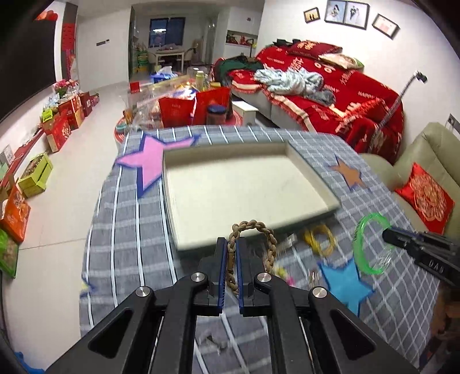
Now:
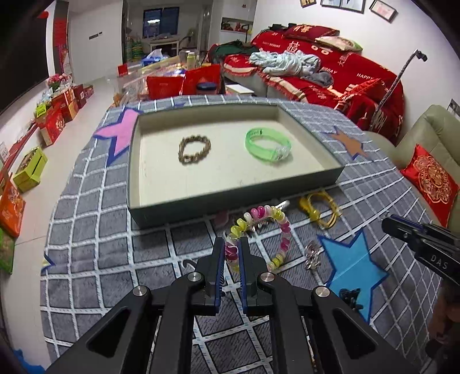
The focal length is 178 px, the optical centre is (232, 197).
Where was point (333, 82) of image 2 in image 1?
[335, 100]
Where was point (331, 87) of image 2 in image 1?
[332, 105]
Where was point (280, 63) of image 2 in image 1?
[284, 82]
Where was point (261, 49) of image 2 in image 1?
[265, 65]
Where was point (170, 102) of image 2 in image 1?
[187, 132]
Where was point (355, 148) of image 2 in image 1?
[354, 177]
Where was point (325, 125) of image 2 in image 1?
[328, 156]
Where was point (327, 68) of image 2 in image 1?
[330, 86]
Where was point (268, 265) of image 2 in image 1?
hidden
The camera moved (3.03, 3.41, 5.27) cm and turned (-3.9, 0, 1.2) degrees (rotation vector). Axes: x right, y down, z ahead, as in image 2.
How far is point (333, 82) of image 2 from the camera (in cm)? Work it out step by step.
Match in image 1: (335, 100)
Lens distortion: too large to triangulate
Estimated depth: about 122.0 cm
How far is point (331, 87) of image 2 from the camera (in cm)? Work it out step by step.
Match in image 1: (332, 105)
Lens distortion: too large to triangulate
Estimated depth: about 123.3 cm
